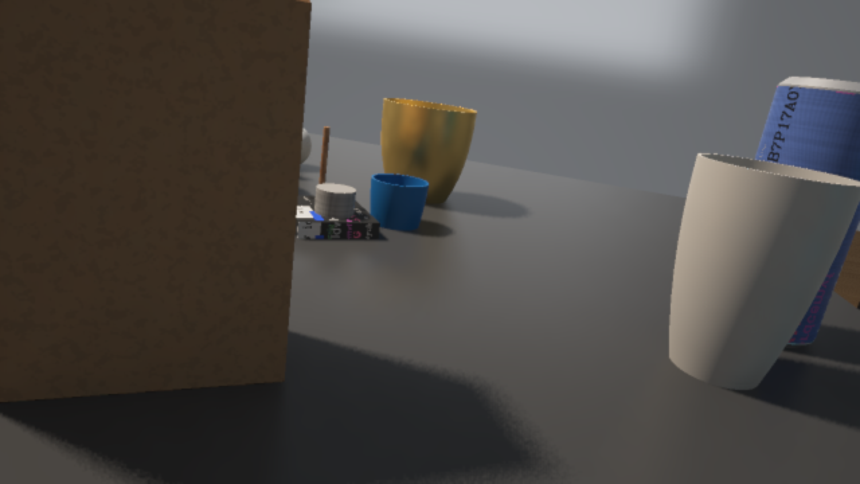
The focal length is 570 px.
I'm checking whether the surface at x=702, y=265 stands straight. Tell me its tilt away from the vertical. 7°
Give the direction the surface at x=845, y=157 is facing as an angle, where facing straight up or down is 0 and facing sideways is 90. 90°
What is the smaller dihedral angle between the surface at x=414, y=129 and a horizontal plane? 87°
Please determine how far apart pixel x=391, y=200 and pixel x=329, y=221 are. 2.1 in
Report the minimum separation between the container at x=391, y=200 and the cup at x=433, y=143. 1.7 in
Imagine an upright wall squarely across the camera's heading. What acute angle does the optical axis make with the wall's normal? 17°
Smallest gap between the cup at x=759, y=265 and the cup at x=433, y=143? 9.3 in
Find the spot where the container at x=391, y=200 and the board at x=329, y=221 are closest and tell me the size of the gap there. 0.2 in
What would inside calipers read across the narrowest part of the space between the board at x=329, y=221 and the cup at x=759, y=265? 7.3 in
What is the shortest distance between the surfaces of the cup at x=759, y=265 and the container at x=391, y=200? 7.3 in
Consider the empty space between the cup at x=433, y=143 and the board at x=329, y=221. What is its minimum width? 2.5 in
